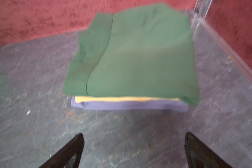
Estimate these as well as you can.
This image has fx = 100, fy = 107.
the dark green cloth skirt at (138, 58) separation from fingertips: 10.6cm
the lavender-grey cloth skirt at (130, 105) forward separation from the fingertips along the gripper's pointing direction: 8.3cm
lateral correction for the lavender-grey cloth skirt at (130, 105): left 0.5cm
